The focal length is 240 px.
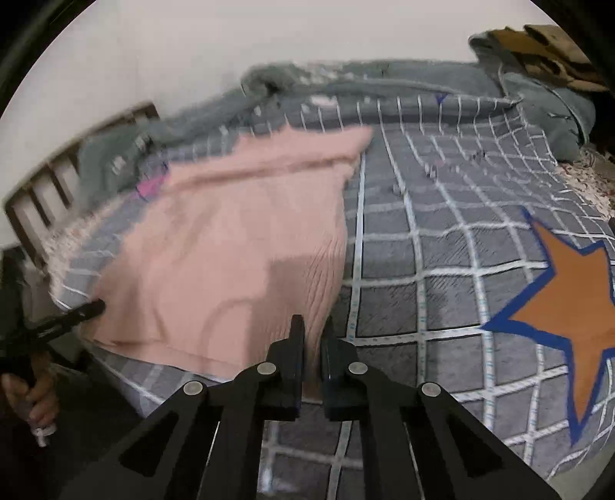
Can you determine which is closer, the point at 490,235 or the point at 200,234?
the point at 490,235

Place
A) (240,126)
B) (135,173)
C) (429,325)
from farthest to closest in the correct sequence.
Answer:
(135,173)
(240,126)
(429,325)

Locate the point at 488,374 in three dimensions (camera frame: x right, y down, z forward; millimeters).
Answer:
(96, 61, 92)

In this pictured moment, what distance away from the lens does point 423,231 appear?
161mm

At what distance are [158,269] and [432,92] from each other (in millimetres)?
557

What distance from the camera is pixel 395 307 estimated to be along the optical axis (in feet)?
0.439

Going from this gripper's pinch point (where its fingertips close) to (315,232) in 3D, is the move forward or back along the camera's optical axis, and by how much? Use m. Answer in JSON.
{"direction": "forward", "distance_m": 0.050}

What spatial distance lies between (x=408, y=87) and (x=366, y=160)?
266 millimetres

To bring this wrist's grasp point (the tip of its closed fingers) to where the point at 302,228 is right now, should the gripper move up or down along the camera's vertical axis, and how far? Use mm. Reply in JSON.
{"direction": "up", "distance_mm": 64}

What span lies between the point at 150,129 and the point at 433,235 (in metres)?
0.971

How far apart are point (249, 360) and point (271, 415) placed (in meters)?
0.068

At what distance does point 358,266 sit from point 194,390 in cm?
12.5

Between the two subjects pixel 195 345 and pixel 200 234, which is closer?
pixel 195 345

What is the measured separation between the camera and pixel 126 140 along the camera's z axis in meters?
0.625

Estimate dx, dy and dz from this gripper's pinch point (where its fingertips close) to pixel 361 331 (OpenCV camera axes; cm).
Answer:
(2.7, 0.3, 0.2)

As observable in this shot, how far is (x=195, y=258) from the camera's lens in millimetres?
193

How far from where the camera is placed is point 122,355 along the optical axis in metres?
0.168

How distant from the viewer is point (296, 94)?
1.537ft

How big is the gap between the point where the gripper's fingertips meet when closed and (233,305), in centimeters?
5.7

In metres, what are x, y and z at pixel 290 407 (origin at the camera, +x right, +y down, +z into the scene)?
(-0.007, 0.045, 0.064)

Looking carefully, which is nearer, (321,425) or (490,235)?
(321,425)

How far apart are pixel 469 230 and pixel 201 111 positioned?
2.420 ft

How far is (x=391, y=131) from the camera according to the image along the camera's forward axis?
40.0cm

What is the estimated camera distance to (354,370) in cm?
7.6

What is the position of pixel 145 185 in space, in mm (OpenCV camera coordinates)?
(-448, -205, 498)

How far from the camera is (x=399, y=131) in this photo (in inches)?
15.35

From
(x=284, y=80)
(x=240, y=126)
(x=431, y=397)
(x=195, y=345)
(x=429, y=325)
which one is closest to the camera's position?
(x=431, y=397)
